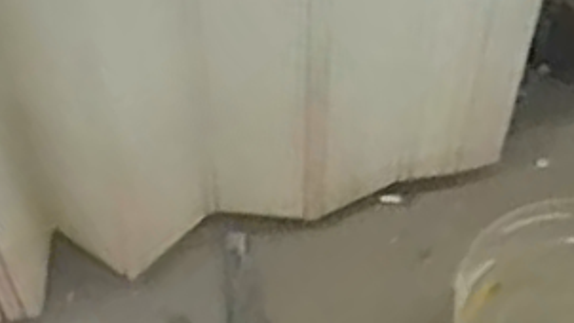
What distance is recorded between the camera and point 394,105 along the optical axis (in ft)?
5.063

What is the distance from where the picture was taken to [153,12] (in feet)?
4.593

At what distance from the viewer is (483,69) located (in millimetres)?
1535

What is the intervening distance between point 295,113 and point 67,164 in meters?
0.301

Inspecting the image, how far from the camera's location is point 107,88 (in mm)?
1456

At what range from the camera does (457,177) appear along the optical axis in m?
1.757

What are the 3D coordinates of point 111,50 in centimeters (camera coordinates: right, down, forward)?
(-21.3, -13.4, 142.7)

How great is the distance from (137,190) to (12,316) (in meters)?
0.253

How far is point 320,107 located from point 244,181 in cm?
17.2

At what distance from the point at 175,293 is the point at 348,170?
11.80 inches

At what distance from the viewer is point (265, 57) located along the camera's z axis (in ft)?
4.675

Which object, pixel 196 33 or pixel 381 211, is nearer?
pixel 196 33

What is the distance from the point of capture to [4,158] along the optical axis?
1471mm

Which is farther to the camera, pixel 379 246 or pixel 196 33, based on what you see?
pixel 379 246

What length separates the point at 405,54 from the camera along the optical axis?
4.817ft

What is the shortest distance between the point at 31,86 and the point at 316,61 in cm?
34.8

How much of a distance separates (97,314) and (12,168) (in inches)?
10.25

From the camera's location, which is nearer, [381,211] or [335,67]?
[335,67]

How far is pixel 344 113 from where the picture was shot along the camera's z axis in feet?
5.027

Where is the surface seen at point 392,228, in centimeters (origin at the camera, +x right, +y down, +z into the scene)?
(15.8, 10.1, 174.7)

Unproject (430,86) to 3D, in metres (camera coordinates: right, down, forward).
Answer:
(0.187, -0.098, 1.528)
